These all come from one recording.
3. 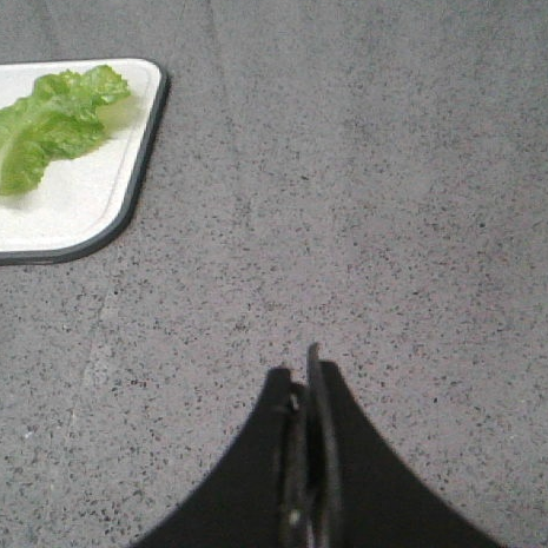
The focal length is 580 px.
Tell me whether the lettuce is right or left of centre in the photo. left
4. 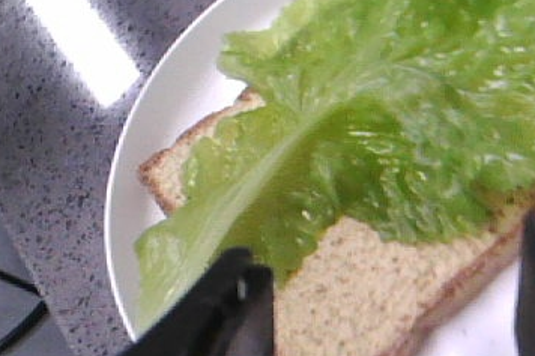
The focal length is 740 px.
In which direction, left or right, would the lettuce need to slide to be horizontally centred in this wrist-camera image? left
